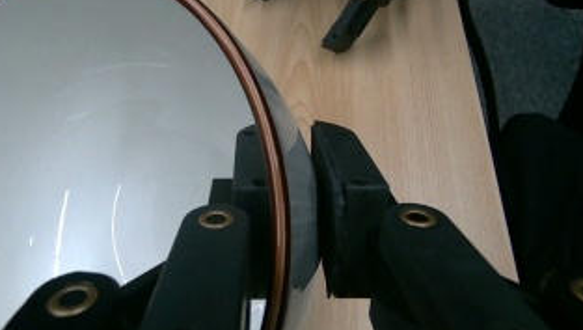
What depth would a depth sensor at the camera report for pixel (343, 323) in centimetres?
around 21.0 centimetres

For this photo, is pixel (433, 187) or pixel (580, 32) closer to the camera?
pixel (433, 187)

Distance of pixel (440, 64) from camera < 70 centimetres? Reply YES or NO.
YES

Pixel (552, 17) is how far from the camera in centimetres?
around 111.2 centimetres

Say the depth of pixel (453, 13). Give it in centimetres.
around 31.5 centimetres

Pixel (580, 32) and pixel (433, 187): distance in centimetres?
around 112.4 centimetres

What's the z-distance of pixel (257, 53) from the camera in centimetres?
around 30.6 centimetres

